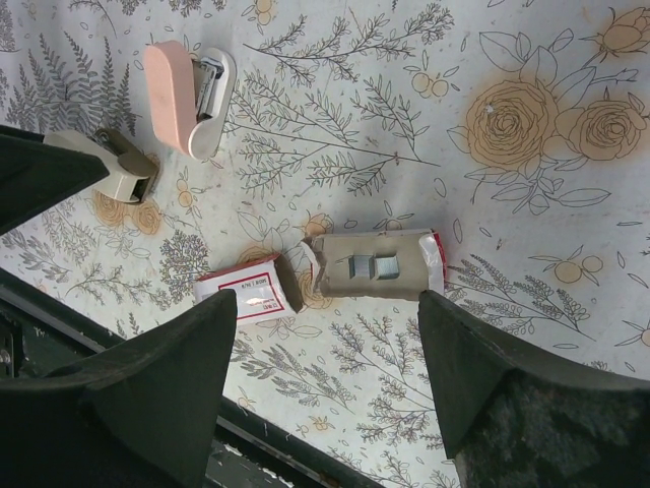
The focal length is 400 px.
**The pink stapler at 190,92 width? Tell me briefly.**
roughly 46 mm

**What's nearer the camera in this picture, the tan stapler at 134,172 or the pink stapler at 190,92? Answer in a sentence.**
The pink stapler is nearer.

